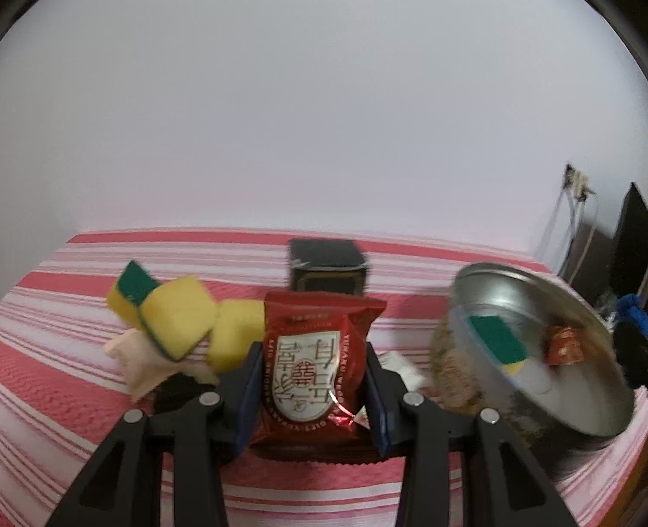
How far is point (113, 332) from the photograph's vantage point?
0.735 feet

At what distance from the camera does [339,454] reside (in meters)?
0.09

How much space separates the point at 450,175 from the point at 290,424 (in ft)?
1.82

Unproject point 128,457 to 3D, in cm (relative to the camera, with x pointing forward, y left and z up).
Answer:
(4.1, 5.2, -5.0)

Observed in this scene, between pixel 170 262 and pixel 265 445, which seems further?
pixel 170 262

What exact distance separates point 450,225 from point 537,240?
1.161 ft

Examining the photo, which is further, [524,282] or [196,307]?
[524,282]

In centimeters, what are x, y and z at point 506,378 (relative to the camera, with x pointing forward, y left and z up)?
(14.2, -13.2, -7.8)

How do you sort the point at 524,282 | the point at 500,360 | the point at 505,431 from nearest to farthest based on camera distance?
1. the point at 505,431
2. the point at 500,360
3. the point at 524,282

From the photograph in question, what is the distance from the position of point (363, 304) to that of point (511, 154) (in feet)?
2.07

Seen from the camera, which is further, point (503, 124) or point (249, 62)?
point (503, 124)

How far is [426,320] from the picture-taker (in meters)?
0.31

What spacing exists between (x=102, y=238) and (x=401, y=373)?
625 mm

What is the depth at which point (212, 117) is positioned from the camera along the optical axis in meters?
0.39

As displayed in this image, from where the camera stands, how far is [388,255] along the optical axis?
46.2cm

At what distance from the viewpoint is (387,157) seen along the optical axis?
46.6cm

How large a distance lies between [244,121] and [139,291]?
350 mm

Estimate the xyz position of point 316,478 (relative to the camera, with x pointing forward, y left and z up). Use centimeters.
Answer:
(13.7, 0.3, -14.6)

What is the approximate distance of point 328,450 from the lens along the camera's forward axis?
8.5cm

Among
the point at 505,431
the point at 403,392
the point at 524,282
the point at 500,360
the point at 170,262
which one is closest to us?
the point at 505,431

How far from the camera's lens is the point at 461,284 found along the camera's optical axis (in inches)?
11.15

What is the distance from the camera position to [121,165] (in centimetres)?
39.7

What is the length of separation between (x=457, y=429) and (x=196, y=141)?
52.0 centimetres
